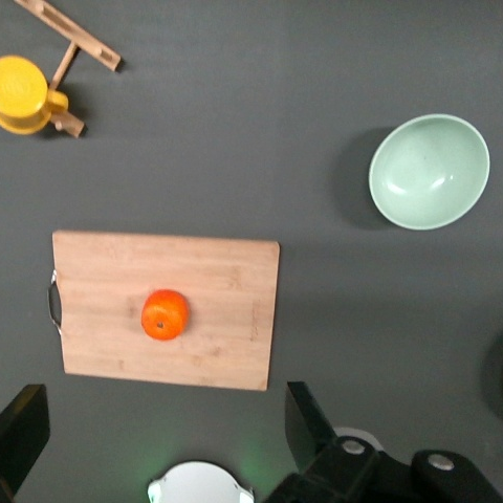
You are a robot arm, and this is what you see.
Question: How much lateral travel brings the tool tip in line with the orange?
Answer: left: 2.8 centimeters

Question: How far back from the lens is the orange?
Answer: 55.6 centimeters

